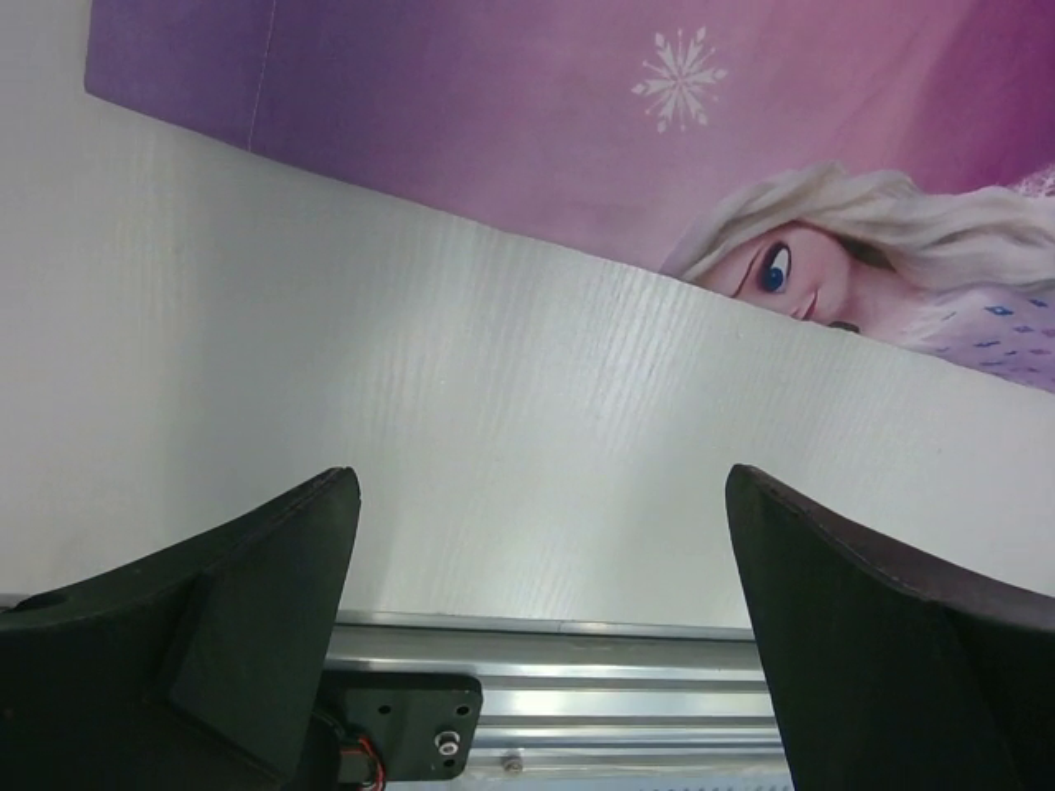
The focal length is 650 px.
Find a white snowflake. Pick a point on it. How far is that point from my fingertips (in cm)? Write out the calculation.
Where the fingertips would meet: pixel (540, 479), depth ≈ 14.9 cm
White snowflake: pixel (683, 81), depth ≈ 22.9 cm
Ahead = object depth - fingertip depth = 22.9 - 14.9 = 8.0 cm
Right of the fingertips ≈ 5.2 cm
Down from the fingertips ≈ -13.2 cm
Straight-line distance = sqrt(ahead^2 + right^2 + down^2) = sqrt(8.0^2 + 5.2^2 + (-13.2)^2) = 16.3 cm
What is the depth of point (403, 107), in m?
0.216
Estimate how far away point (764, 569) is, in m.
0.123
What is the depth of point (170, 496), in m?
0.261
